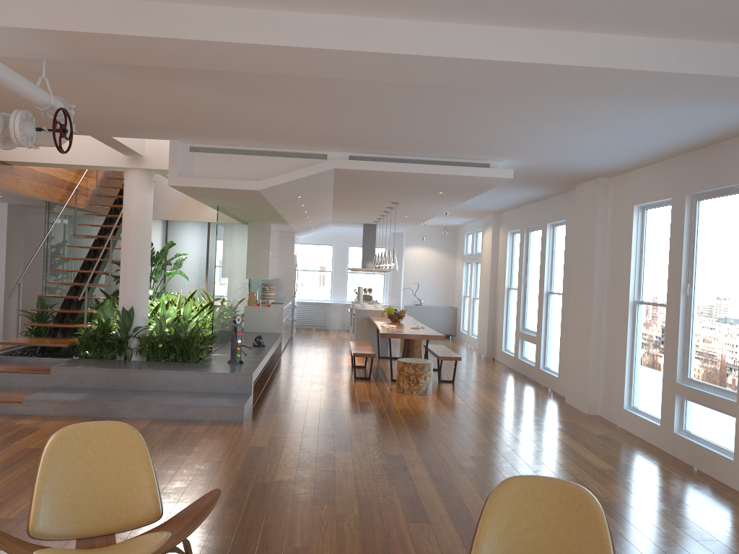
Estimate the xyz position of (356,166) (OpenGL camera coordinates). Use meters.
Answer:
(-0.13, 1.09, -6.35)

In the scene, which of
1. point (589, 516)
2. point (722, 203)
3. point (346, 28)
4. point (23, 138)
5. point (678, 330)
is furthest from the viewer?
point (678, 330)

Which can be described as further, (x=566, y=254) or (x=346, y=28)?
(x=566, y=254)

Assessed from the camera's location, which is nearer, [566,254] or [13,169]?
[13,169]

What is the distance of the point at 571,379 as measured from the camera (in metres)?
7.81

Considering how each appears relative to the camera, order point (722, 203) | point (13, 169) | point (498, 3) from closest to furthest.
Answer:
point (498, 3) → point (722, 203) → point (13, 169)

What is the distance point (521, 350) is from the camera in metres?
10.4

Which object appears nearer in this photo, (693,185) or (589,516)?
(589,516)

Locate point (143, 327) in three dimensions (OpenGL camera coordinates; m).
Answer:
(-2.63, -0.59, -7.45)

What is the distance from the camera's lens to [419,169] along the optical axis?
6396 mm

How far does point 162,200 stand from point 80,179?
223 centimetres

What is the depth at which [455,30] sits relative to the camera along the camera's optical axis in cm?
324

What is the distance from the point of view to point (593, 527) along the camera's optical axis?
238 cm

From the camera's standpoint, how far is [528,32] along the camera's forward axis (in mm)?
3265

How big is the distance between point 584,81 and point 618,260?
385cm

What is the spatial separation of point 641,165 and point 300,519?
15.7 ft

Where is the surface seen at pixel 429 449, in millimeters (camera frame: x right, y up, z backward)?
(516, -1497, -5544)

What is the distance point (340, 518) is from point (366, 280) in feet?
41.2

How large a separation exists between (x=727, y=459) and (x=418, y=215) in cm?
689

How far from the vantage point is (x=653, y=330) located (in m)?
6.31

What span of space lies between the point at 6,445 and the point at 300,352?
21.7 feet

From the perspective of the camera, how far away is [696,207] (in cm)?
563

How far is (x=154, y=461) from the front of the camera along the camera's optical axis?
4871mm
